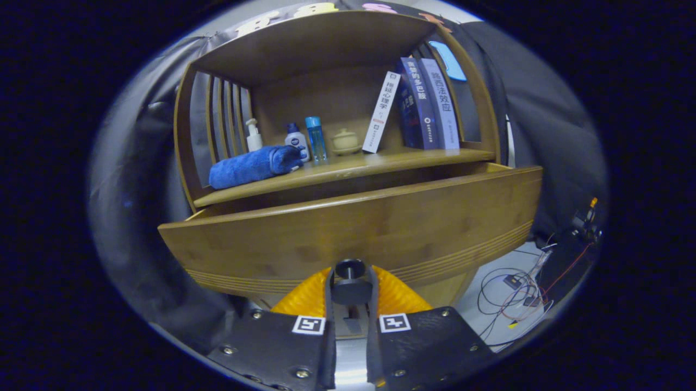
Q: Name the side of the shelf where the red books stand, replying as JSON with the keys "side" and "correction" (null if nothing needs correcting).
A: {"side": "right", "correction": "The books are not red; they have blue and white spines."}
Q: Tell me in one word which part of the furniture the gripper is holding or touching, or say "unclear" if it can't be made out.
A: Knob
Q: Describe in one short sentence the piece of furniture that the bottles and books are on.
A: They are on a brown wooden shelf unit with an open drawer below.
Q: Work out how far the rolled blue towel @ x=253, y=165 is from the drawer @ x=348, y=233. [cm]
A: 22.1 cm
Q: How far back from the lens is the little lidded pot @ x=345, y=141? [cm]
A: 44.0 cm
